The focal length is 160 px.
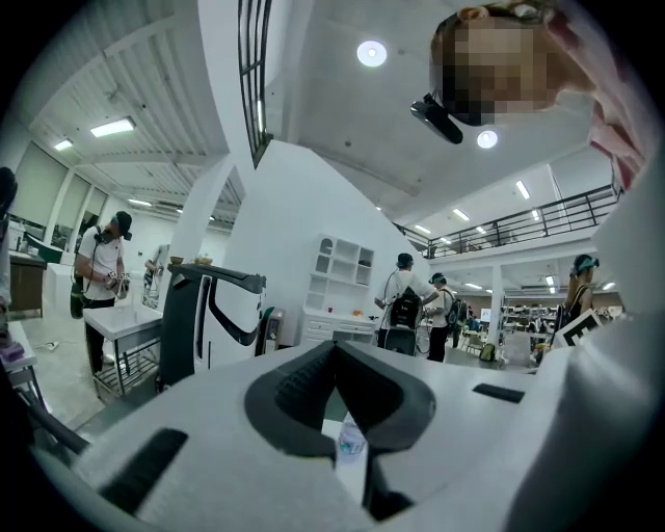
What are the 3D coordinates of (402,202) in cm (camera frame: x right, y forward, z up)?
(337.0, 674.8, 295.0)

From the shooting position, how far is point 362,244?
8.703ft

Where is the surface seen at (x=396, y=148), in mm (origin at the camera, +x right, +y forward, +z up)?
(2167, 4290, 3887)

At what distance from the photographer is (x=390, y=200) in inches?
269.61

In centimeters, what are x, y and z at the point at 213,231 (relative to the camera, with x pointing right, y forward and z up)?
(-345.3, 389.5, 96.9)

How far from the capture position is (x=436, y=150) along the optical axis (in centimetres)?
381.0

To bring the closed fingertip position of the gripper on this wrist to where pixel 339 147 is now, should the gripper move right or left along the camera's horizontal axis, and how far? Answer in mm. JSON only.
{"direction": "right", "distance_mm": 267}

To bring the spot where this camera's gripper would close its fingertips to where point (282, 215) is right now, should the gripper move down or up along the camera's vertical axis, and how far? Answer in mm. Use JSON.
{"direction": "up", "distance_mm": 819}

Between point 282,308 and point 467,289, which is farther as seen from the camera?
point 467,289

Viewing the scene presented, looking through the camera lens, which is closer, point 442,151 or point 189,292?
point 189,292

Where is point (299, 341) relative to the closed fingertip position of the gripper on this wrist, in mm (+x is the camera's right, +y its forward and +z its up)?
(-390, 1642, -879)

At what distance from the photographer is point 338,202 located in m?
2.646

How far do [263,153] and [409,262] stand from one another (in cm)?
314.4

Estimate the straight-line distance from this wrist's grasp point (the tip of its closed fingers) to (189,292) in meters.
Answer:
1.137

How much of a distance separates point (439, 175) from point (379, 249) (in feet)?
15.667

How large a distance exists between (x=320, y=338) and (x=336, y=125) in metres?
5.679

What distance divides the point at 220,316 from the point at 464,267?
18.742 feet

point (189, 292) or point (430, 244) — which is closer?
point (189, 292)

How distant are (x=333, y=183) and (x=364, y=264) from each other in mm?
1582

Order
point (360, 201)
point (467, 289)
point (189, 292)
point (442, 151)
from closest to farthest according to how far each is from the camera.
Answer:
point (189, 292), point (360, 201), point (442, 151), point (467, 289)

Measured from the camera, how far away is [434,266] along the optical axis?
16.111 ft

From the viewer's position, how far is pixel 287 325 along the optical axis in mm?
2155

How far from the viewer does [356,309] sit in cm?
245.0

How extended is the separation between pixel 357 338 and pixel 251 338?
1.755m

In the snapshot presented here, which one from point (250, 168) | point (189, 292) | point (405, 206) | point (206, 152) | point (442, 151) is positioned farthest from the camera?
point (405, 206)

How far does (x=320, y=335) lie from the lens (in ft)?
5.789

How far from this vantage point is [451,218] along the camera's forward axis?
611.9 cm
